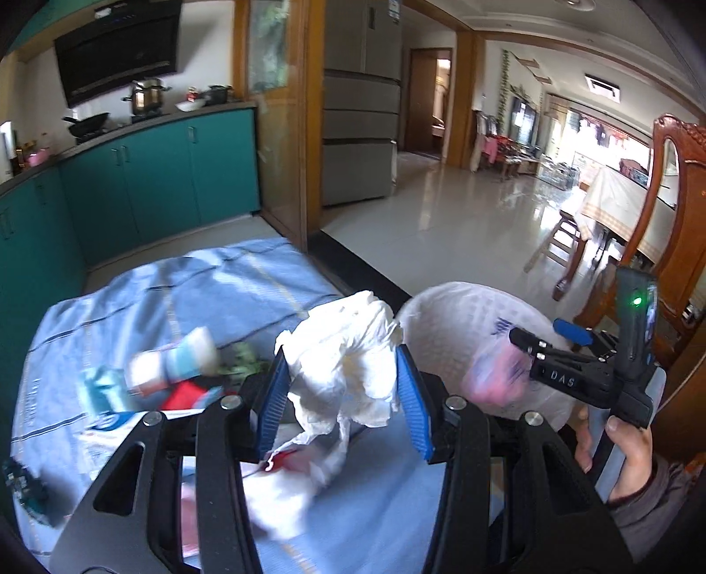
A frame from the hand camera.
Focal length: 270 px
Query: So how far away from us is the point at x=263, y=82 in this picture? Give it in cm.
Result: The point at x=263, y=82 sits about 120.2 centimetres away.
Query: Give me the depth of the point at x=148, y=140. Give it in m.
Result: 1.056 metres, roughly.
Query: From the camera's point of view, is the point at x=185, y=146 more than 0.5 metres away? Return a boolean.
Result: true
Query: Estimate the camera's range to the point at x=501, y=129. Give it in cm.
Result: Estimated at 357.4 centimetres.
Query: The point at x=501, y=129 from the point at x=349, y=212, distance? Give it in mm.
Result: approx 3917 millimetres
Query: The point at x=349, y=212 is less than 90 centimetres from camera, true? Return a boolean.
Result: false
